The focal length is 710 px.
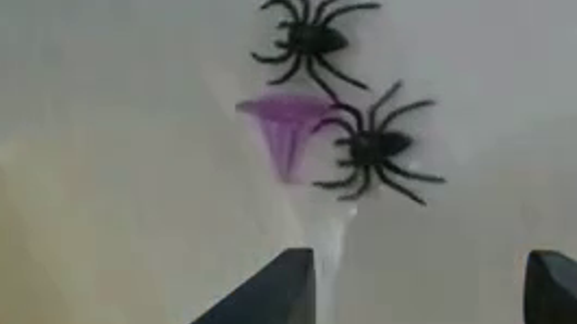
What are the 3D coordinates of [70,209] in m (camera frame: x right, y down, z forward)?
(-0.059, 0.013, 0.202)

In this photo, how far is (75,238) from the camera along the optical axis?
201mm

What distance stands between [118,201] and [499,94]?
0.342ft

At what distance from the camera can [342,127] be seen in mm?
176

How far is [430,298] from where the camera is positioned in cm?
16.8

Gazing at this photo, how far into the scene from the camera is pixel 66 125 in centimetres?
20.3

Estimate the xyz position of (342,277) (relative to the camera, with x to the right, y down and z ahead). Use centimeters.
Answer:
(1.4, 2.9, 17.6)

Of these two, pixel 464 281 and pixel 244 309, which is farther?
pixel 464 281

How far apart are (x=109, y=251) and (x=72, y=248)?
11 millimetres

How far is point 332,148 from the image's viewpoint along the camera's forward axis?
0.582ft

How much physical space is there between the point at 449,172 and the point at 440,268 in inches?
0.91

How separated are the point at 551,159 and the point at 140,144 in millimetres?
107

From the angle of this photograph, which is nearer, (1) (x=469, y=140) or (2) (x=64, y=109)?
(1) (x=469, y=140)

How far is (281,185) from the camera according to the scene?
182mm

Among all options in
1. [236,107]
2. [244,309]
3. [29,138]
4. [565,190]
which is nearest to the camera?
[244,309]

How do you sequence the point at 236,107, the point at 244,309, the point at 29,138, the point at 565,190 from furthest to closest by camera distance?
the point at 29,138 → the point at 236,107 → the point at 565,190 → the point at 244,309

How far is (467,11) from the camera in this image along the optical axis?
16.7 centimetres

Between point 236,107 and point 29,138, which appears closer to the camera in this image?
point 236,107

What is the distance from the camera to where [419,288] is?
169 mm

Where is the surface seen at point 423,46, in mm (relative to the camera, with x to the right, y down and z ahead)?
(33, -28, 171)

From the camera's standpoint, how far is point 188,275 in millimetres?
190

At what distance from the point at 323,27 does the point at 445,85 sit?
3.4 cm

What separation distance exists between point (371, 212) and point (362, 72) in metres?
0.035
